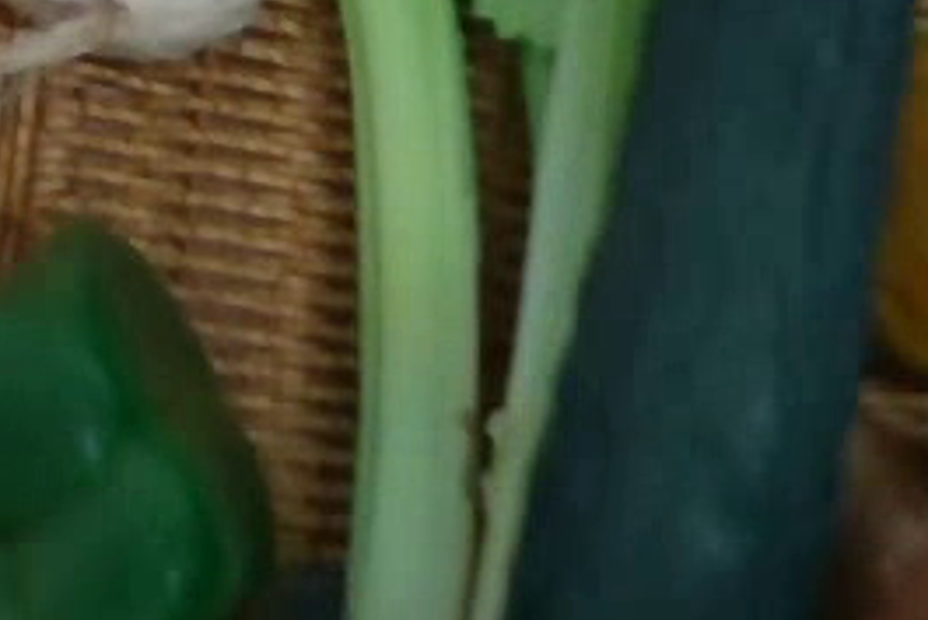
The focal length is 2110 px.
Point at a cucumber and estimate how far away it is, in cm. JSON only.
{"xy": [747, 310], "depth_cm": 25.3}
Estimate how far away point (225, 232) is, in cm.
33.9
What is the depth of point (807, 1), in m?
0.261
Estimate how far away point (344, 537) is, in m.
0.328
